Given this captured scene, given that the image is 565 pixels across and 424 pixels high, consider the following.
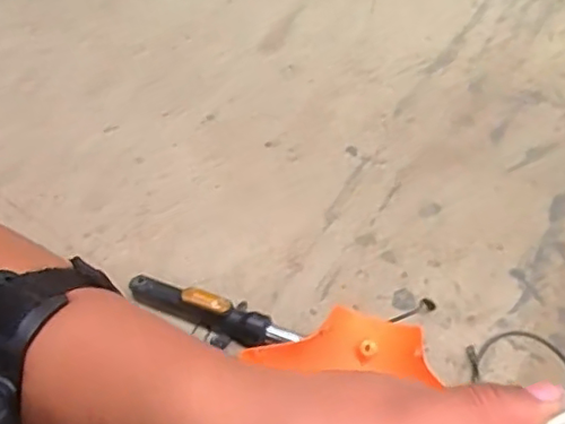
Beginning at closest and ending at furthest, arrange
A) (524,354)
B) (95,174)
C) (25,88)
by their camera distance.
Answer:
(524,354) < (95,174) < (25,88)

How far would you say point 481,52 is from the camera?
141.7 cm

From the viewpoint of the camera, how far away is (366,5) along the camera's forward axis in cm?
149.9

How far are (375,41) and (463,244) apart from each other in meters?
0.574

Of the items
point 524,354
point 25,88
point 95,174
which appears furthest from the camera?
point 25,88

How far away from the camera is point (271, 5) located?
151.9cm

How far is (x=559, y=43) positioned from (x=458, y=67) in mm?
248

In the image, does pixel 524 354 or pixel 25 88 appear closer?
pixel 524 354

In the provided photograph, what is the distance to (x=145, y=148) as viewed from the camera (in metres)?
1.176

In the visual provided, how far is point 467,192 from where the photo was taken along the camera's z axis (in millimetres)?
1111

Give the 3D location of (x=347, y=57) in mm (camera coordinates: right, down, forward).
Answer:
(135, -322, 1377)

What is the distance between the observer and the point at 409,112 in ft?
4.144

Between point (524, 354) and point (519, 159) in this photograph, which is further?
point (519, 159)

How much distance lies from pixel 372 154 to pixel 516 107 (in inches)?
12.58

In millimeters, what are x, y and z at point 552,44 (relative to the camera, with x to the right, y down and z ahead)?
(580, -357, 1423)

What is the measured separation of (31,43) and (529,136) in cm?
102.3

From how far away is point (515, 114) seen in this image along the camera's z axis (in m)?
1.251

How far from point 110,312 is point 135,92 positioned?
42.56 inches

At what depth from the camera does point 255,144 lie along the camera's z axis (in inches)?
46.67

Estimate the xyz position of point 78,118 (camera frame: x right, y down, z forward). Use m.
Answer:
(-0.389, -0.177, 1.229)

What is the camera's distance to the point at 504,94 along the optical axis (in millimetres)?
1297

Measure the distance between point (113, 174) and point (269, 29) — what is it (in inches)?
20.87
